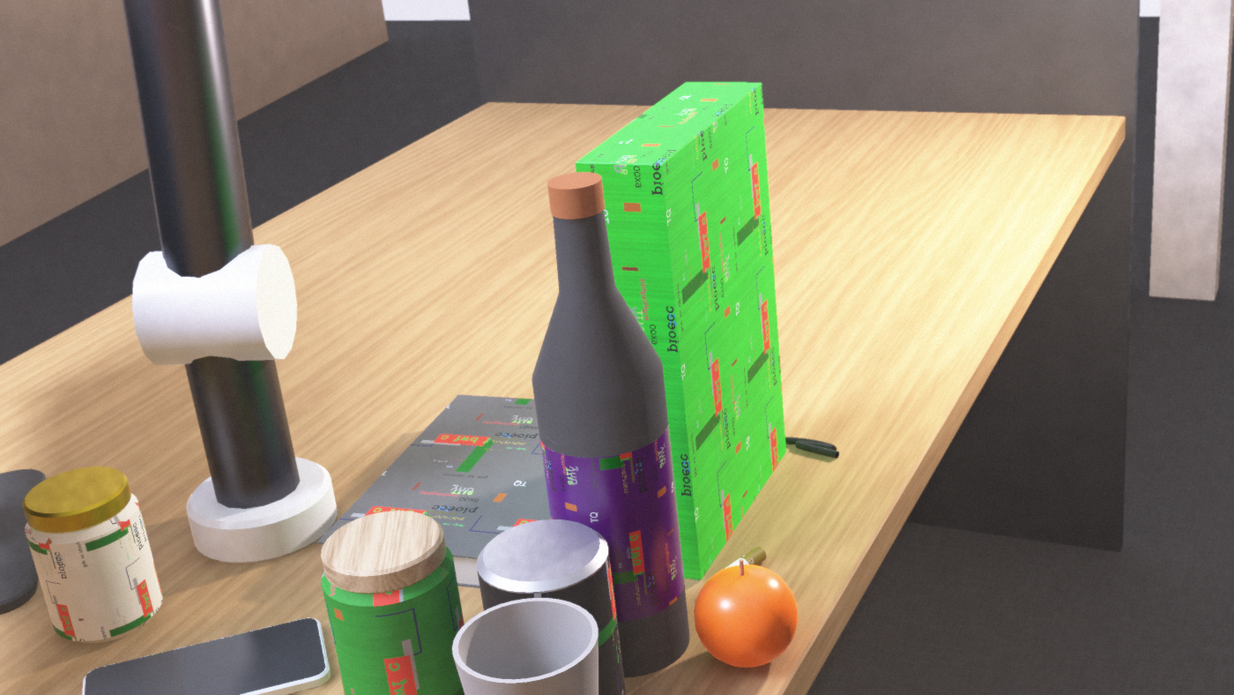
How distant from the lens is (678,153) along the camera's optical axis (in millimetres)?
920

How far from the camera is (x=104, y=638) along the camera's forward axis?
3.317 feet

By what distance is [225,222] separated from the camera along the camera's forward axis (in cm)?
103.0

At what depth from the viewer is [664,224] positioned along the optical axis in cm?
91.3

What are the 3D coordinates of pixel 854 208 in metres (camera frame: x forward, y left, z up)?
(1.661, -0.258, 0.151)

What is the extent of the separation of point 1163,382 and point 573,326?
195.9cm

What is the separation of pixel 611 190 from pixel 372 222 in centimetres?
91.9

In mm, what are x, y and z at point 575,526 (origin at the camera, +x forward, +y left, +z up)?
(874, 24, -102)

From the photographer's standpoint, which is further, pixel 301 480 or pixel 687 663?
pixel 301 480

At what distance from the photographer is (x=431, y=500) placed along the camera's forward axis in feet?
3.61

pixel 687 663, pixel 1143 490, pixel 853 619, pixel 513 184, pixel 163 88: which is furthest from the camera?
pixel 1143 490

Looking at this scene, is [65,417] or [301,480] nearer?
[301,480]

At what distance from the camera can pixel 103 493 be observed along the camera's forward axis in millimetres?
996

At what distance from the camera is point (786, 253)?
1.56 meters

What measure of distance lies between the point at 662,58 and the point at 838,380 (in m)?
0.95

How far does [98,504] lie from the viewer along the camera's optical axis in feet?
3.23

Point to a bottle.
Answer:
[610, 431]

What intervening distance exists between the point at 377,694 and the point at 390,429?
0.41m
